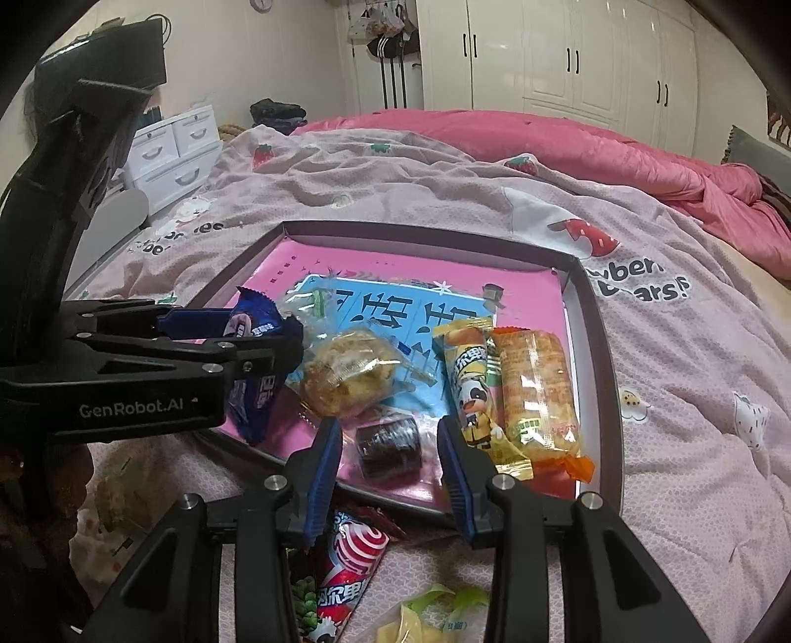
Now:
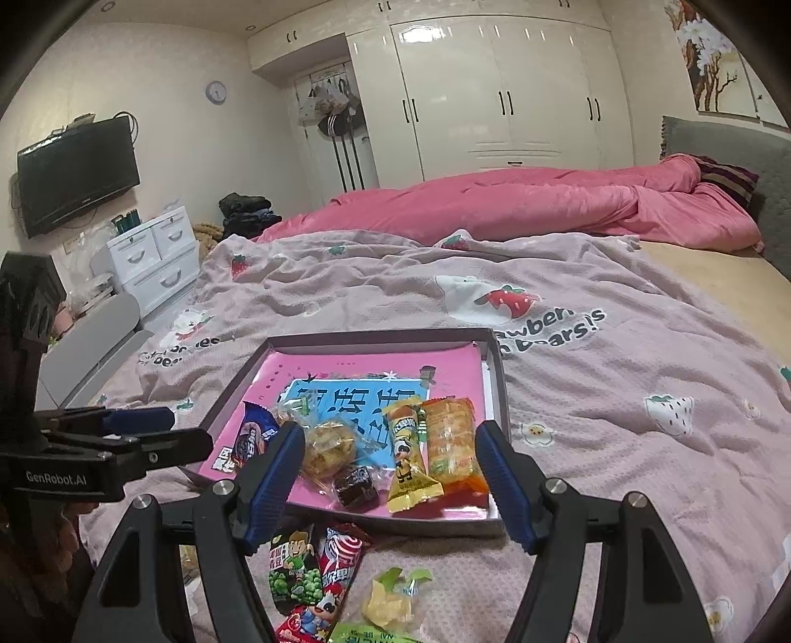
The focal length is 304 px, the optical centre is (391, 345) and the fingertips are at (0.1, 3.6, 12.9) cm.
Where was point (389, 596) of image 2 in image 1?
[423, 631]
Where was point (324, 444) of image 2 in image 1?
[350, 366]
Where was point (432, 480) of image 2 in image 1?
[519, 453]
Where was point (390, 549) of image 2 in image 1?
[429, 551]
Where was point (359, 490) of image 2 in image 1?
[398, 459]
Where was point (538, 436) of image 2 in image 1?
[632, 407]
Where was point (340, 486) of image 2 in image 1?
[368, 445]
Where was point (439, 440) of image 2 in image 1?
[524, 389]
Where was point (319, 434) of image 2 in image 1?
[339, 349]
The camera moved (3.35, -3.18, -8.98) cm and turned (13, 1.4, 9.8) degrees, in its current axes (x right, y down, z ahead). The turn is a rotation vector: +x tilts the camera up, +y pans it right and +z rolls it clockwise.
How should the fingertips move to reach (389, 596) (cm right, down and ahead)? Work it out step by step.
In image 1: (423, 631)
Lens distortion: too large to triangulate
Depth ≈ 14.0 cm
Right of the camera ≈ -0.2 cm
Down from the camera ≈ 15.4 cm
Offset = (right, down, depth) − fingertips = (-0.2, 15.4, 14.0) − (0.1, 3.6, 12.9) = (-0.3, 11.8, 1.1) cm
Between the fingers? no
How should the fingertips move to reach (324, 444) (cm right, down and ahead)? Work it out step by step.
In image 1: (350, 366)
Lens distortion: too large to triangulate
Depth ≈ 23.6 cm
Right of the camera ≈ -5.5 cm
Down from the camera ≈ 8.1 cm
Offset = (right, down, depth) − fingertips = (-5.5, 8.1, 23.6) − (0.1, 3.6, 12.9) = (-5.6, 4.5, 10.7) cm
Between the fingers? no
